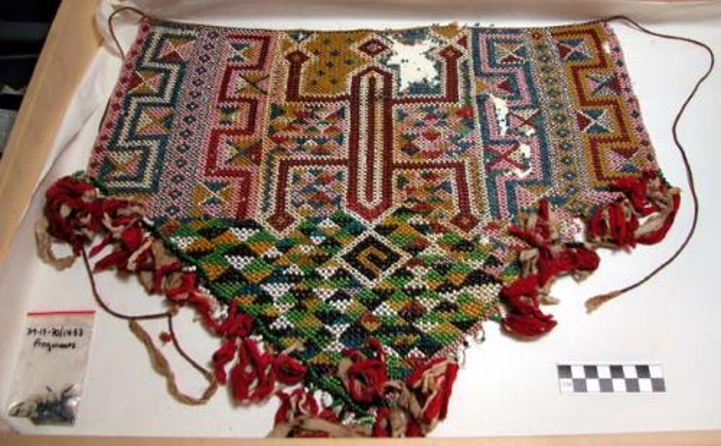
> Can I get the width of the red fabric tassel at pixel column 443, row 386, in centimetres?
3.3 centimetres
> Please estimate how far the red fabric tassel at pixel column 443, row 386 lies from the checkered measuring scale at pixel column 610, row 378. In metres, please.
0.132 metres
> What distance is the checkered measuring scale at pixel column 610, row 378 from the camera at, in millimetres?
855 millimetres
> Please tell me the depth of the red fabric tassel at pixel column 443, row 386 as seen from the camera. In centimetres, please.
83.7 centimetres
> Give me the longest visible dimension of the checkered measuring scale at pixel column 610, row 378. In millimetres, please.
82 millimetres
